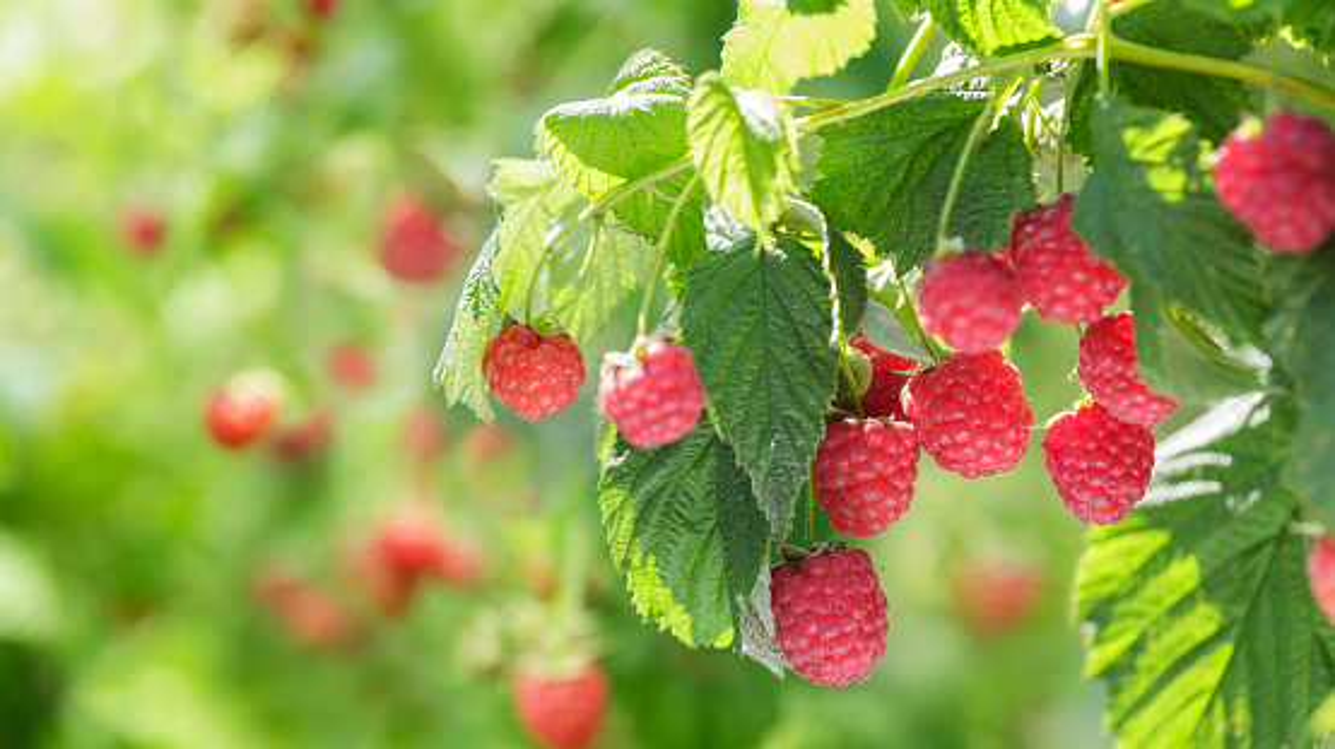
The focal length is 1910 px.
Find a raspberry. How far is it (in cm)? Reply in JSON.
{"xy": [830, 617], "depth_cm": 31.8}
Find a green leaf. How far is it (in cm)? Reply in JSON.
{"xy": [765, 360], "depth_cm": 30.1}
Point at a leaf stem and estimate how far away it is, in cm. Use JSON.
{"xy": [967, 152], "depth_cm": 29.1}
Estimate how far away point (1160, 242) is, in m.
0.269
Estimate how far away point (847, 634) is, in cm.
32.0
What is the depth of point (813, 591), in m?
0.321
